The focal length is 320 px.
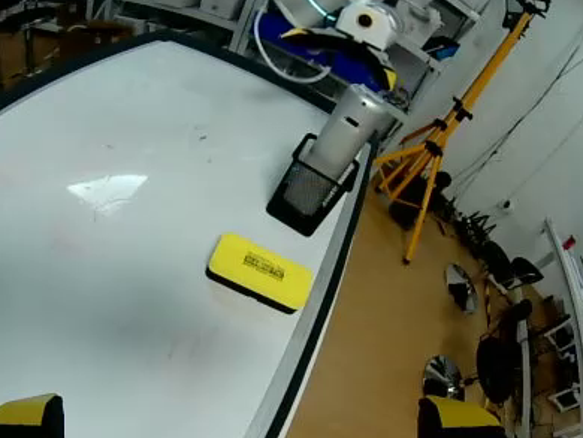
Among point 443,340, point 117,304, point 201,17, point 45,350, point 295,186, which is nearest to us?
point 45,350

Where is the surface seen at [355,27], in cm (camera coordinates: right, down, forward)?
(11.3, -31.2, 43.8)

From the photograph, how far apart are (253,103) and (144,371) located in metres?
0.526

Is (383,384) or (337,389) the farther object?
(383,384)

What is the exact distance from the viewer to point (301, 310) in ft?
1.137

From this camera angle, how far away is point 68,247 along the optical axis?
0.882 feet

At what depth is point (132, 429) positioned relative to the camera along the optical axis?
194mm

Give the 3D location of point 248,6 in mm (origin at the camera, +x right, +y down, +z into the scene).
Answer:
(-199, -1343, 1640)

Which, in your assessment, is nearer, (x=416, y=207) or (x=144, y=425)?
(x=144, y=425)

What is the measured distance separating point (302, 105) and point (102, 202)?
505 mm

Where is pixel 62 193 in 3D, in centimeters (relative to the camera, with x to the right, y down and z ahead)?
(-27.0, -4.1, 30.5)

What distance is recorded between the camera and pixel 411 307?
1.604m

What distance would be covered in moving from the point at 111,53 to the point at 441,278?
2071 mm

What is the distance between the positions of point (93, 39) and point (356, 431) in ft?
8.954

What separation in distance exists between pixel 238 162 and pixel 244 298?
0.222 metres

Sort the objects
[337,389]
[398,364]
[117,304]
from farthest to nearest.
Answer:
[398,364], [337,389], [117,304]

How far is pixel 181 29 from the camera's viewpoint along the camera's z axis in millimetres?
1934

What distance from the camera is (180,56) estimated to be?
646mm

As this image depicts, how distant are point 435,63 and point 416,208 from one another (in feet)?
3.092

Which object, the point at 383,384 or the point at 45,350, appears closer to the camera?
the point at 45,350

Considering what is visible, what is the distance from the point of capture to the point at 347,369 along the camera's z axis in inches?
47.34

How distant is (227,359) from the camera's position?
0.899 ft

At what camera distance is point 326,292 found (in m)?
0.379
